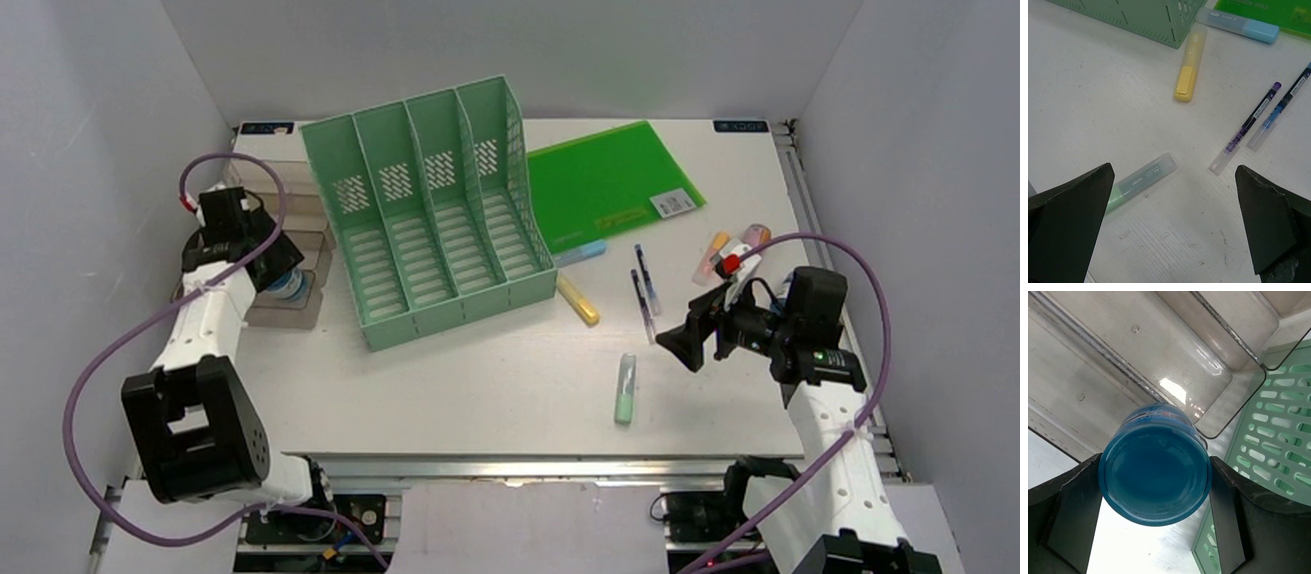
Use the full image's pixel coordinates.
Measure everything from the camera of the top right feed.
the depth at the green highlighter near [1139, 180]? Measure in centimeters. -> 28.3cm
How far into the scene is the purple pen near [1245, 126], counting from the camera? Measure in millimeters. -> 283mm
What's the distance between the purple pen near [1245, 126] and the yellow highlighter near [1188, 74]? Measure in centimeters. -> 10.2cm
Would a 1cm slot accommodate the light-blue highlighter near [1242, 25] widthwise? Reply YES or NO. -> NO
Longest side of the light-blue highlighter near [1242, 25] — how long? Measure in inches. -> 4.6in
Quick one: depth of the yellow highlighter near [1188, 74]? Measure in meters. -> 0.303m
